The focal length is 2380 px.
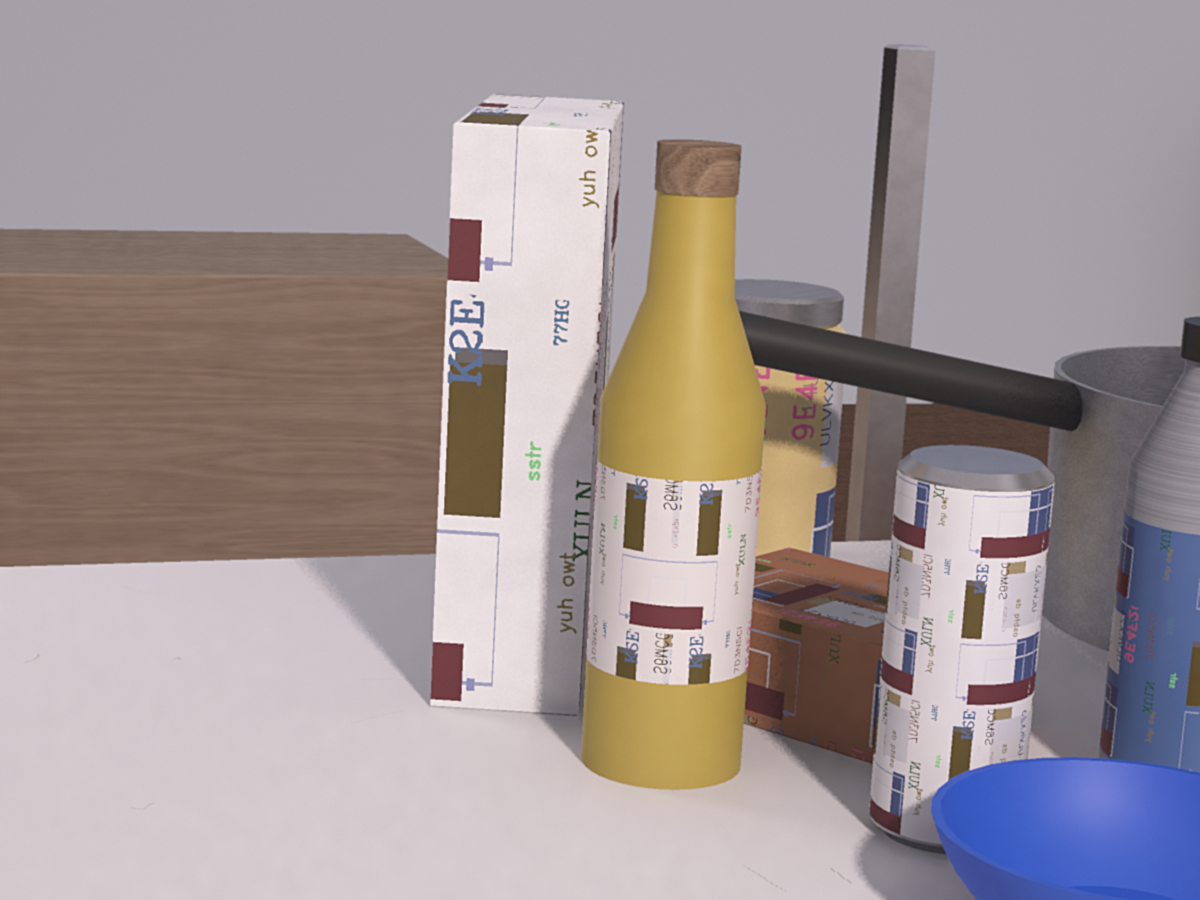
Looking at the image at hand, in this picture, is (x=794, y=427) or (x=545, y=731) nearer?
(x=545, y=731)

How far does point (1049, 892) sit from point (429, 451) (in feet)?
9.785

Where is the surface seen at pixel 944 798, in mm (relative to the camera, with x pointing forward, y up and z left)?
(761, -112, -110)

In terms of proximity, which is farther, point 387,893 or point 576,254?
point 576,254

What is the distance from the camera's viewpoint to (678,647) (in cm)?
85.1

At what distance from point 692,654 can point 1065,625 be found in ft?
0.980

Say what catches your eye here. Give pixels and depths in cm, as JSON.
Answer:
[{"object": "box", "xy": [523, 399], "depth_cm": 91.1}]

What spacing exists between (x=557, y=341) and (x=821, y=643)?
0.503 ft

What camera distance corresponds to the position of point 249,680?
95.9 cm

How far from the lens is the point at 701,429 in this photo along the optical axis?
0.834 metres

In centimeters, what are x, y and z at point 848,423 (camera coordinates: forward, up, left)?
(570.0, 6.4, -59.6)

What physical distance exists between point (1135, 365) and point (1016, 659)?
16.43 inches

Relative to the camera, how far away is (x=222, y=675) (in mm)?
963

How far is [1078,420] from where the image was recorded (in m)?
1.069

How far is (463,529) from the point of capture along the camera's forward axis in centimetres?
92.2

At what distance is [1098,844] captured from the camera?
0.793 metres

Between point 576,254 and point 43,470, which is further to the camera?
point 43,470

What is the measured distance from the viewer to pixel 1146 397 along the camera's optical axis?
3.904 ft
